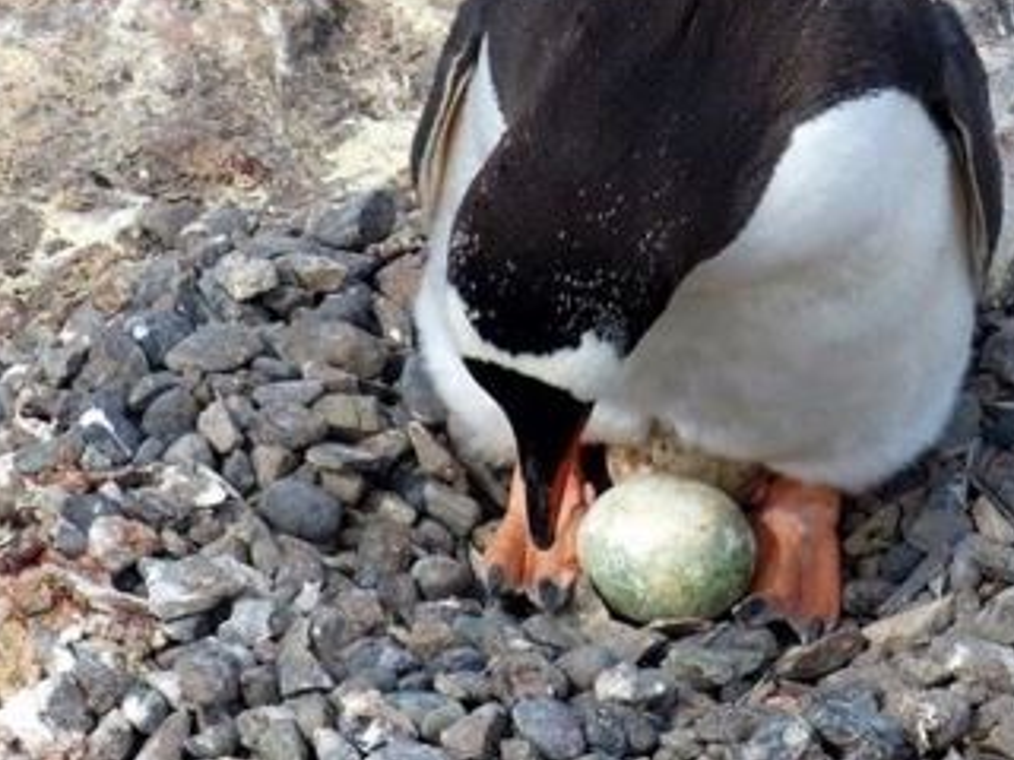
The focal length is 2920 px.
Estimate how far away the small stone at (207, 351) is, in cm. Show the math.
Edges: (171, 348), (262, 348)
True size ~ 11.5 cm
Size in pixels = 262 - 171 = 91 px
Depth = focal length * true size / size in pixels = 2920 * 11.5 / 91 = 369.0 cm
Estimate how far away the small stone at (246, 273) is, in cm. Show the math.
Edges: (213, 274), (279, 274)
True size ~ 8.7 cm
Size in pixels = 279 - 213 = 66 px
Depth = focal length * true size / size in pixels = 2920 * 8.7 / 66 = 384.9 cm
